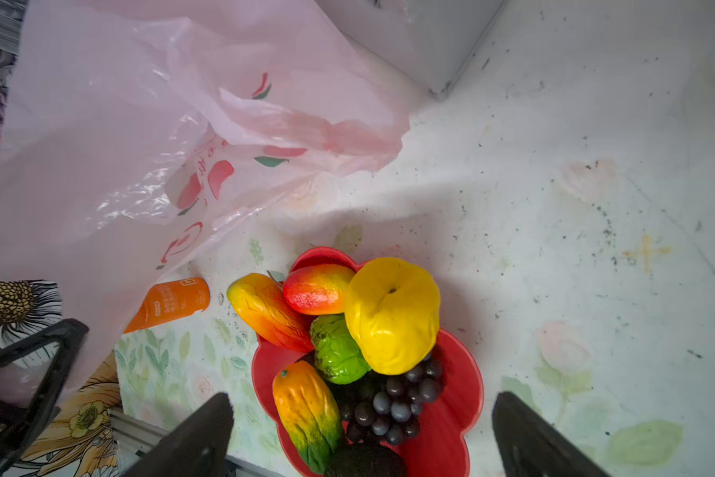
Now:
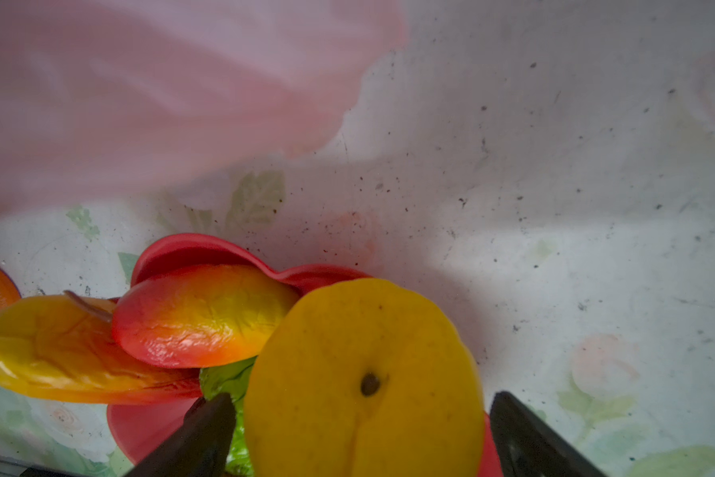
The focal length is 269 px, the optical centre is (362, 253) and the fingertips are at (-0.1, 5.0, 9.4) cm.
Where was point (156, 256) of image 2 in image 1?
[301, 260]
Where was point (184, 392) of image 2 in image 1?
[299, 340]
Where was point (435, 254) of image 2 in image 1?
[443, 268]
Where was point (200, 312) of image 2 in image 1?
[323, 279]
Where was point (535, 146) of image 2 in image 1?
[489, 207]
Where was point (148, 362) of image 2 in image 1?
[295, 306]
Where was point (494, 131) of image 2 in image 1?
[467, 201]
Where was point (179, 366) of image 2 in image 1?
[308, 310]
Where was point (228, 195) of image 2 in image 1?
[333, 237]
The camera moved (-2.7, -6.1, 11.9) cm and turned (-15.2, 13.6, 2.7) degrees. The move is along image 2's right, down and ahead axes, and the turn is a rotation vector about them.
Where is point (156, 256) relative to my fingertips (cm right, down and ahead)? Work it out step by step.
In image 1: (301, 260)
Lens distortion: small
Without the rotation = (301, 260) rotated by (15.2, -13.6, -2.7) degrees = (224, 189)
Shift in x = 224 - 156 = 68 px
Pixels from centre = 224 - 362 = -138 px
Depth = (focal length * move right - pixels from centre * move ahead) / shift = (269 * (-2.7) - (-138) * 11.9) / 68 = (-726.3 - (-1642.2)) / 68 = 915.9 / 68 = 13.5 cm
Right of the camera = (x - centre x) * depth / focal length = (156 - 362) * 13.5 / 269 = -10.3 cm
Down from the camera = (y - centre y) * depth / focal length = (256 - 253) * 13.5 / 269 = 0.2 cm
From the fingertips = (right, down, depth) - fingertips = (-10.3, 0.2, 13.5) - (-0.1, 5.0, 9.4) = (-10.2, -4.8, 4.1) cm
Is that point where the fingertips would close? no
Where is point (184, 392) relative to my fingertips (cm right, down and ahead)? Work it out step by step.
In image 1: (299, 340)
Lens distortion: small
Without the rotation = (299, 340) rotated by (15.2, -13.6, -2.7) degrees = (234, 274)
Shift in y = 274 - 392 = -118 px
Pixels from centre = 274 - 253 = 21 px
Depth = (focal length * move down - pixels from centre * move ahead) / shift = (269 * (-6.1) - 21 * 11.9) / (-118) = (-1640.9 - 249.9) / (-118) = -1890.8 / (-118) = 16.0 cm
Right of the camera ≈ -10.6 cm
Down from the camera ≈ 7.7 cm
From the fingertips = (right, down, depth) - fingertips = (-10.6, 7.7, 16.0) - (-0.1, 5.0, 9.4) = (-10.5, 2.7, 6.6) cm
Is that point where the fingertips would close? no
